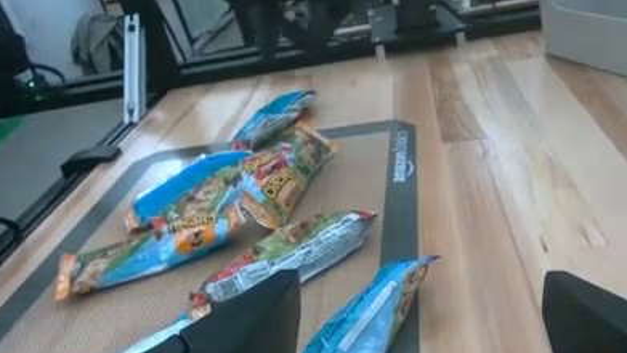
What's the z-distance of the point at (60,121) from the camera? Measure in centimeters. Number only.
77.9
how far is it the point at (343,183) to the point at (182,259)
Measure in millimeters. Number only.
139
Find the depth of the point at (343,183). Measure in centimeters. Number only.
43.1
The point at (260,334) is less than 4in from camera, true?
yes
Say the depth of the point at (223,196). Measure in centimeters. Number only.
40.3
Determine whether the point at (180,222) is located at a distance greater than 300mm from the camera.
yes
